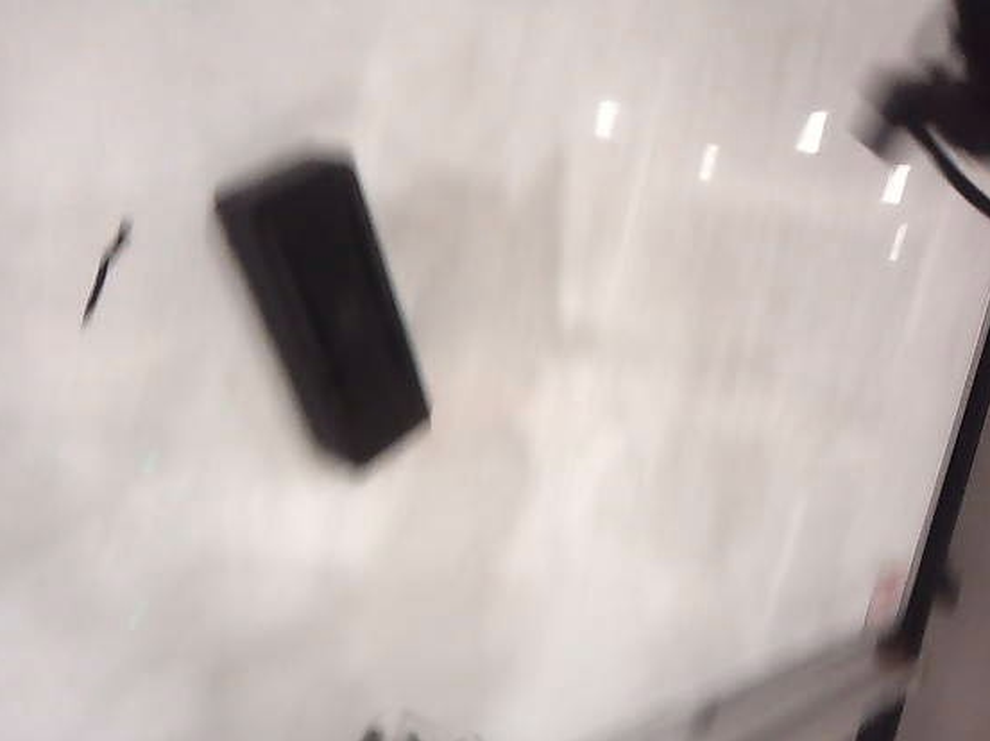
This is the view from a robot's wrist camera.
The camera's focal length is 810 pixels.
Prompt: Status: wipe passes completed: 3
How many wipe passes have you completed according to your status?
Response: I have completed 3 wipe passes.

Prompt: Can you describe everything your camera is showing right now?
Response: The view is blurry and mostly filled by a pale, shiny surface that looks like a whiteboard, with a dark block-shaped object near the left and a short black mark beside it. Several bright light reflections show at the upper right, where a dark object with a cable pokes into view. A dark edge runs down the right side, and a greyish strip crosses the lower right.

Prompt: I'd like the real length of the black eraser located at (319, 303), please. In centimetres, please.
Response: 12.6 centimetres

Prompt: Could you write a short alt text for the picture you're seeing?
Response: Blurry view of a black block-shaped eraser beside a short dark mark on a glossy whiteboard.

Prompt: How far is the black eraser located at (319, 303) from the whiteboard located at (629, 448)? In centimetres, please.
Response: 27.3 centimetres

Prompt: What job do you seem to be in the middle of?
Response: It looks like wiping a black mark off a whiteboard with an eraser.

